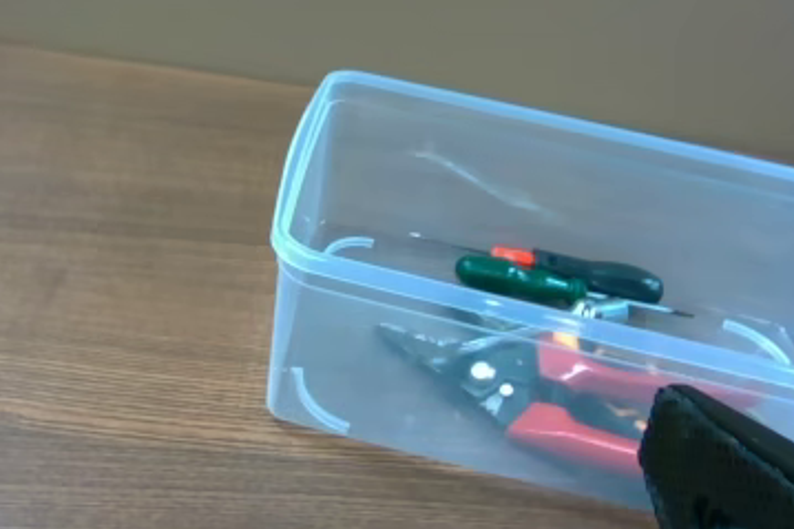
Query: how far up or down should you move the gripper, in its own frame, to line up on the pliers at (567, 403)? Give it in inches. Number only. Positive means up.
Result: -5.6
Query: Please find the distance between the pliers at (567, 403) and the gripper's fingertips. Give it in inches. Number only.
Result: 9.1
